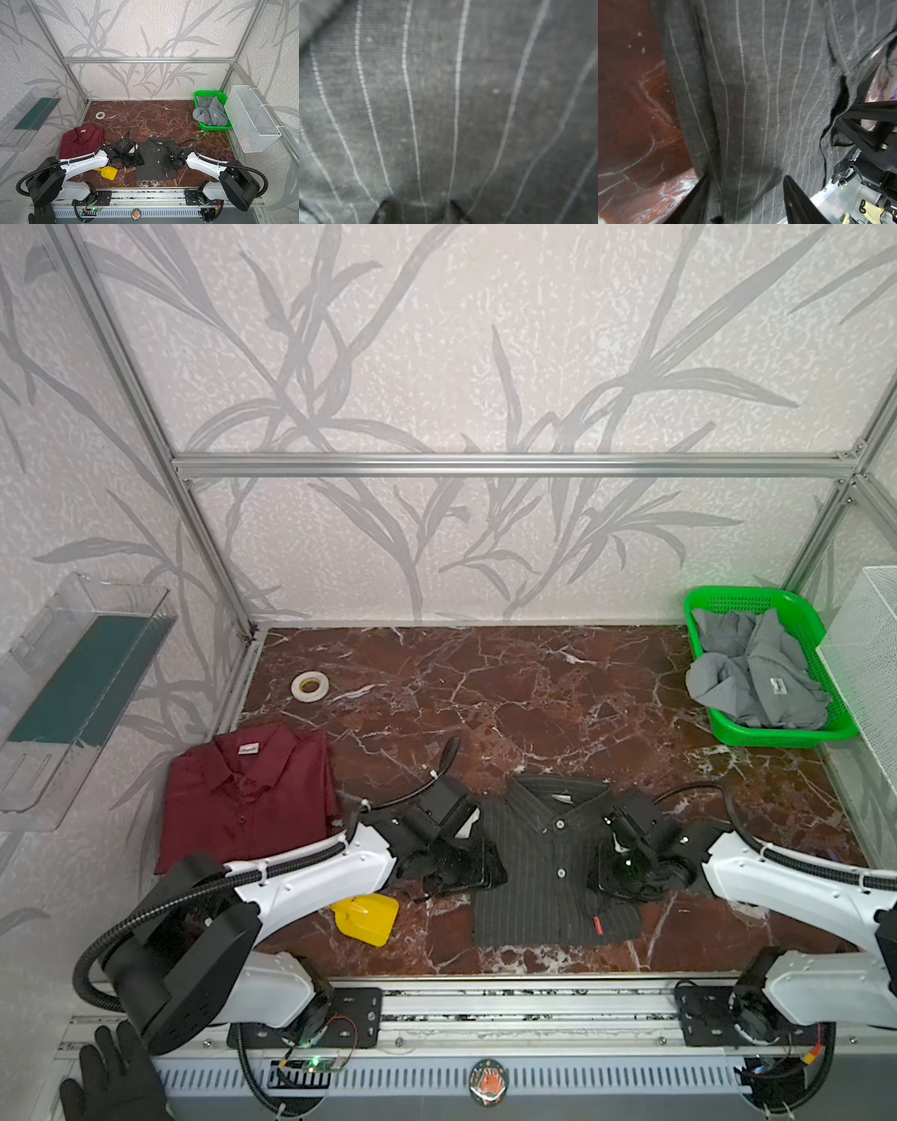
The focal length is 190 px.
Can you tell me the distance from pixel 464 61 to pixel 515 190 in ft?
0.183

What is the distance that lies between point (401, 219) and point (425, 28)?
8.4 cm

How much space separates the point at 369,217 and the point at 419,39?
0.282ft

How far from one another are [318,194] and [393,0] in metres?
0.089

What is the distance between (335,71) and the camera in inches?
2.38

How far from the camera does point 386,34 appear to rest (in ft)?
0.191

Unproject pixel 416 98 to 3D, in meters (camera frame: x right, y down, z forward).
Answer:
(-0.012, -0.005, 0.069)

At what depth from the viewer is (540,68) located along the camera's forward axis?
0.069 meters

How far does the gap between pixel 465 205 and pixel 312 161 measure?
0.240ft

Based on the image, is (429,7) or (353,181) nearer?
(429,7)

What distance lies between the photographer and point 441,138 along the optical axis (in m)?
0.078

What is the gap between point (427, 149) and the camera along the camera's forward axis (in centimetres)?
7.9

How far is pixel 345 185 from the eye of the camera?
0.082 m

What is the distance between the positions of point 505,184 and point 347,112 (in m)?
0.072

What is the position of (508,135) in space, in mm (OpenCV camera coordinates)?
(23, 9, 79)

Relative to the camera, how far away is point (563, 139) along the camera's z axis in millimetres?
78

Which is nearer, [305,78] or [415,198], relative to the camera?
[305,78]

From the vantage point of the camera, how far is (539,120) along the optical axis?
77mm

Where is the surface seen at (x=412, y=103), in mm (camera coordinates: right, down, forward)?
(-14, -3, 70)

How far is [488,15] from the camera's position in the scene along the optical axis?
0.061 m

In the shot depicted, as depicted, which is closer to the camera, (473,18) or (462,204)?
(473,18)
